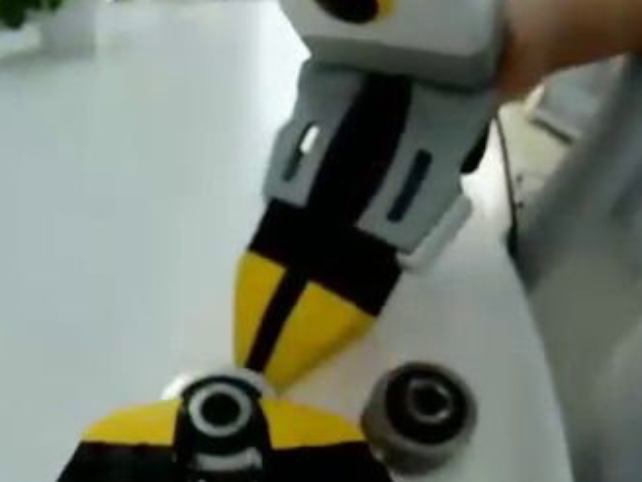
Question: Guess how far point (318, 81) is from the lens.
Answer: 15.9 cm

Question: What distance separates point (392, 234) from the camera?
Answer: 13.3 cm

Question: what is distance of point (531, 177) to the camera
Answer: 202.5 cm

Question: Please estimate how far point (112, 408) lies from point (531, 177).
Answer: 228.7 cm

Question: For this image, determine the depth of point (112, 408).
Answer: 13.2 cm

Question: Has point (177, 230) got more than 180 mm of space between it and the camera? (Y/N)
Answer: Y

